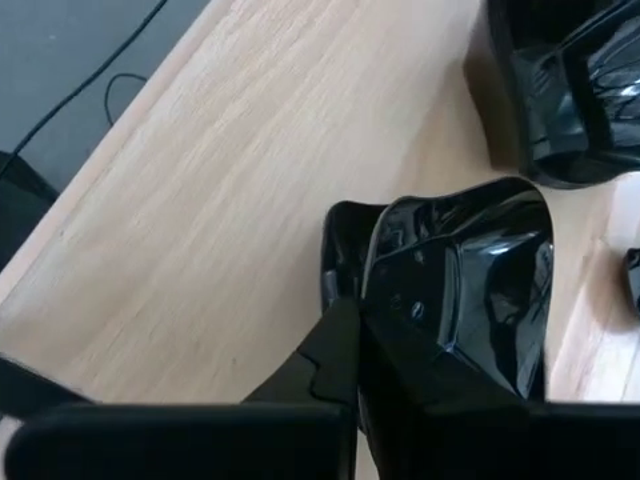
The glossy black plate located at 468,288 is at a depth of 12.1 centimeters.
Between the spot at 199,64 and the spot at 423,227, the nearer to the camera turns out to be the spot at 423,227.
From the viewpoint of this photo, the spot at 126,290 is 13.5 centimeters away.
